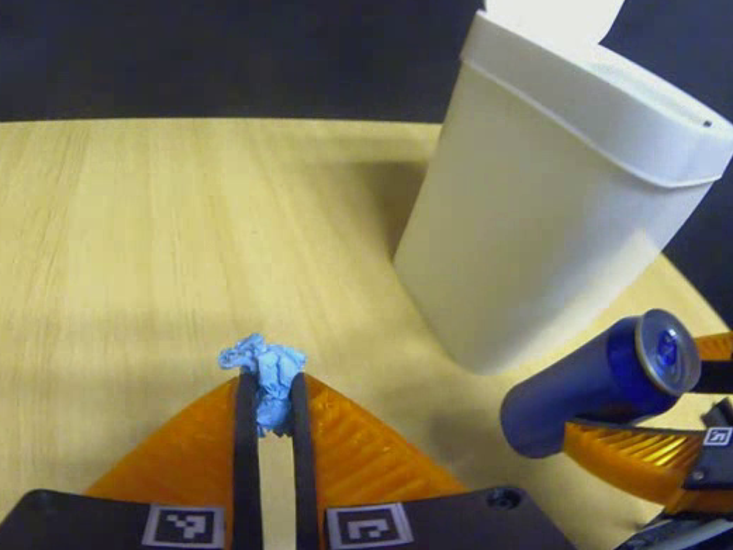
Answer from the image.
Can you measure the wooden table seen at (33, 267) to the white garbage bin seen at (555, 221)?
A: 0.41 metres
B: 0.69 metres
A: 0.41 metres
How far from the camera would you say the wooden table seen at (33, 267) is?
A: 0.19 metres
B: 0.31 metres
B: 0.31 metres
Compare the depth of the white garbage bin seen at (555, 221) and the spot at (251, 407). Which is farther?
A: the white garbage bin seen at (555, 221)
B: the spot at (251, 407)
A: the white garbage bin seen at (555, 221)
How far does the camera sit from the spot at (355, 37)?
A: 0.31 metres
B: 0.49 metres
B: 0.49 metres
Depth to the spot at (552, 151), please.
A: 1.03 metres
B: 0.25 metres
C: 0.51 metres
B: 0.25 metres
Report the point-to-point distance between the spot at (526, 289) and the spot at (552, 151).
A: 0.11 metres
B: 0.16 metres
A: 0.11 metres
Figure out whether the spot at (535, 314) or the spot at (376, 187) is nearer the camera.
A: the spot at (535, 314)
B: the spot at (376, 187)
A: the spot at (535, 314)
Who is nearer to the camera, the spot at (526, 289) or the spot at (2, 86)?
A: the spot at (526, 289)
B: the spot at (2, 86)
A: the spot at (526, 289)
